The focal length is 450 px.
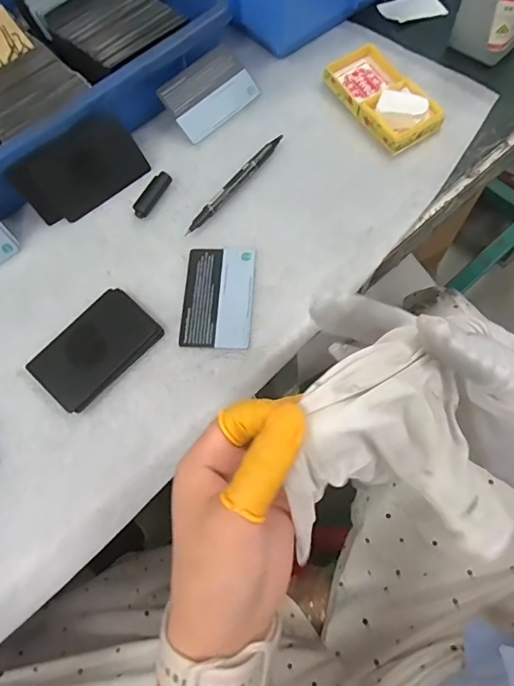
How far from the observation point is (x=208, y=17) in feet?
1.274

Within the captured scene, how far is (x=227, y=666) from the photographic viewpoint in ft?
0.675

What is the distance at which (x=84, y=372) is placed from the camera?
13.15 inches

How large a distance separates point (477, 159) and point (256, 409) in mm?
316

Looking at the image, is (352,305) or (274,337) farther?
(274,337)

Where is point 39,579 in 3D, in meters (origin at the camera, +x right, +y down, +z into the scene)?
(-0.138, 0.150, 0.294)

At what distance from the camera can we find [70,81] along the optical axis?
0.372m

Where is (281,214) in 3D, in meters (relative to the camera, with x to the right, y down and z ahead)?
(0.020, -0.107, 0.374)

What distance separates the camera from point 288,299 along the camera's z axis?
34.9cm

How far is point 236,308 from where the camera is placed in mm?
348

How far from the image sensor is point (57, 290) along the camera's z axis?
1.199 feet

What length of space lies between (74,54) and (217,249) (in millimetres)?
208

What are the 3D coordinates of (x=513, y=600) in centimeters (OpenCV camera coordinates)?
(21.8, 21.8, 38.4)

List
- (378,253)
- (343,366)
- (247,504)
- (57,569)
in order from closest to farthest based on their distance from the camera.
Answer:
1. (247,504)
2. (343,366)
3. (57,569)
4. (378,253)

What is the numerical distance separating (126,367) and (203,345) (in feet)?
0.193

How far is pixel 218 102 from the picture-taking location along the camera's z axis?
1.353 feet

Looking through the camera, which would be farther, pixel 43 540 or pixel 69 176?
pixel 69 176

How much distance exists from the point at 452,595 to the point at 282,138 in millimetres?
433

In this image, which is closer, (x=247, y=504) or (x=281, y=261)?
(x=247, y=504)

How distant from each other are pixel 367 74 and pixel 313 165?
112 millimetres

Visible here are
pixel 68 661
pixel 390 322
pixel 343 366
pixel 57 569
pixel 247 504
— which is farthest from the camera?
pixel 68 661

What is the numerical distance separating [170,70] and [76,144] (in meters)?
0.106

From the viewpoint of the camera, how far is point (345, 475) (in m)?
0.224
